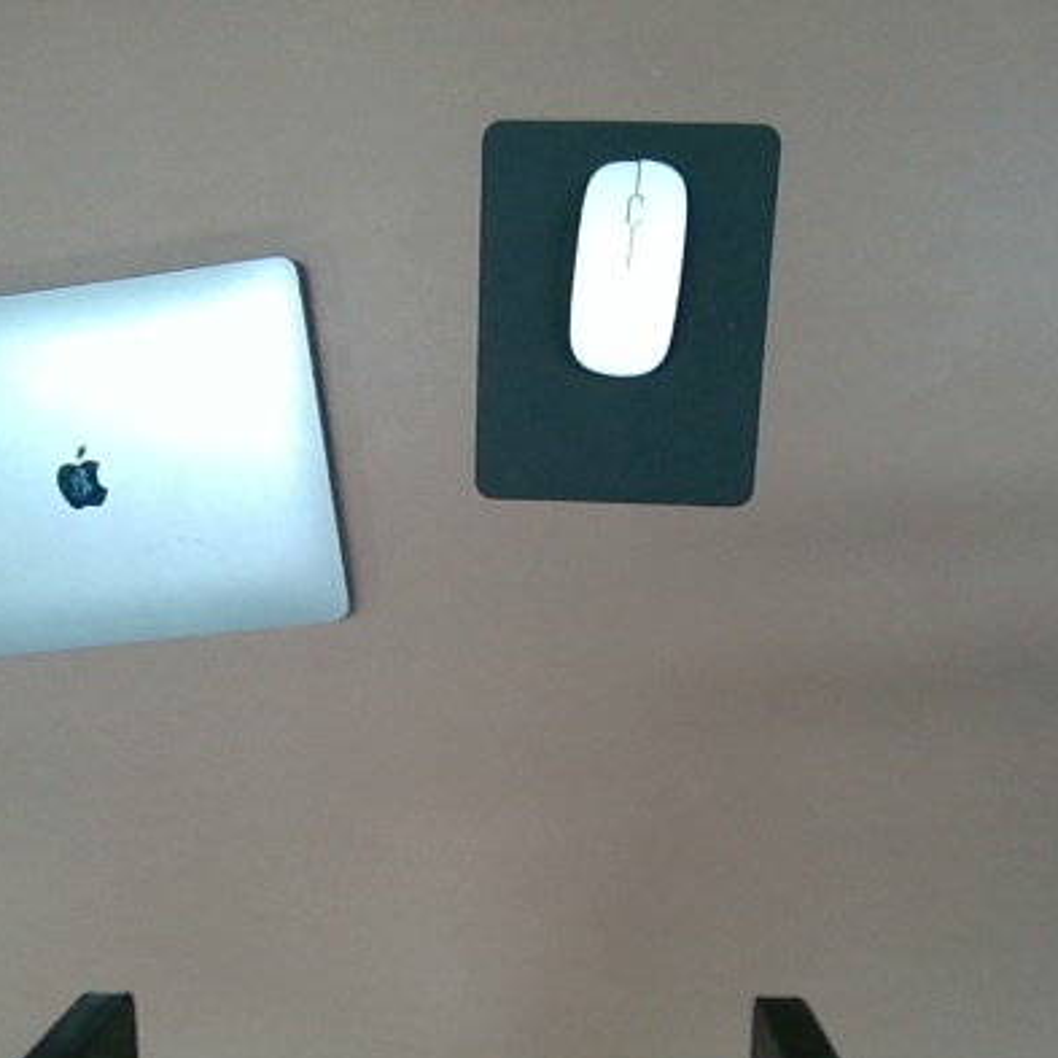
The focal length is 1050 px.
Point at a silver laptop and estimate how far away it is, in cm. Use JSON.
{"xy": [79, 464], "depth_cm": 62.3}
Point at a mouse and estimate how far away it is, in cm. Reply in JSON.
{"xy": [628, 257], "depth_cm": 56.9}
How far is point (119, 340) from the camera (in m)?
0.605
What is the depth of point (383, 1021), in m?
0.713
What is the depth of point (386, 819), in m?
0.677
